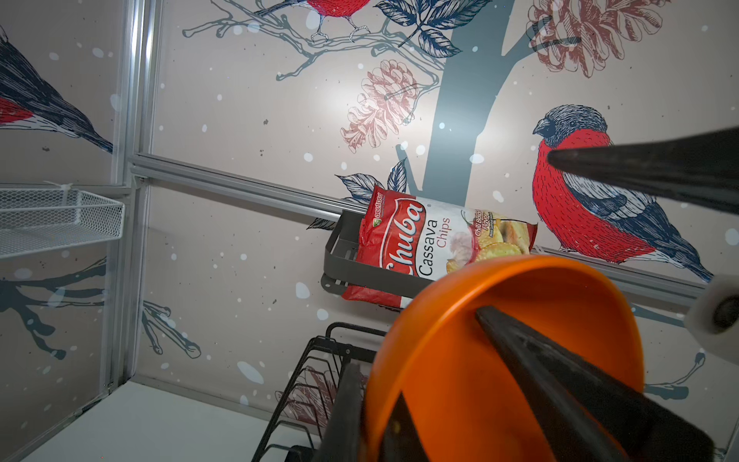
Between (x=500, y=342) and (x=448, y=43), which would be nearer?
(x=500, y=342)

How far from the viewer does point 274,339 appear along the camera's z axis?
0.54m

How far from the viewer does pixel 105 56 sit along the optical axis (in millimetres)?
428

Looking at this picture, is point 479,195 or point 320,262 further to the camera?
point 320,262

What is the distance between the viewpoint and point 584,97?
17.77 inches

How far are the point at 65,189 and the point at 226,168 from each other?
216mm

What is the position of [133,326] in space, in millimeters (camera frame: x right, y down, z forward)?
(-496, 199, 547)

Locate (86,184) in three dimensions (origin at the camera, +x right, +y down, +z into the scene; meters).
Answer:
(-0.478, -0.064, 0.439)

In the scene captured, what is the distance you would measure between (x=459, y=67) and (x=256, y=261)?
0.52 metres

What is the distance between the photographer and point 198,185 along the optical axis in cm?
46.9

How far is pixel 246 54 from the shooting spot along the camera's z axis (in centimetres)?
47.7

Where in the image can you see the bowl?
(460, 360)

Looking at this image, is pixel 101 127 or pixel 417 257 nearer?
pixel 417 257

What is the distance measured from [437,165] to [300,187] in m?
0.26

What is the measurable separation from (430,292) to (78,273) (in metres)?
0.65

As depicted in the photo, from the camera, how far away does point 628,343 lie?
10.3cm

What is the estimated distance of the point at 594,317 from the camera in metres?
0.11

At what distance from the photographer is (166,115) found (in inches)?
19.45
